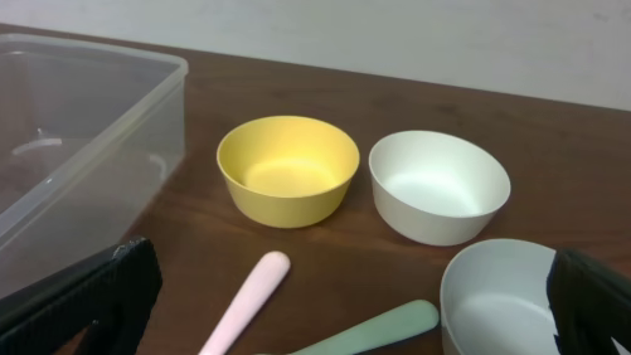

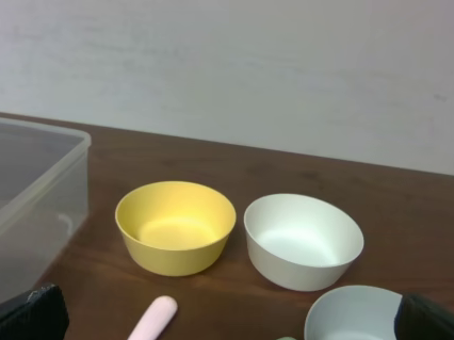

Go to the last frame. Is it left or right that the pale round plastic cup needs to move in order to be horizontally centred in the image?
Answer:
Left.
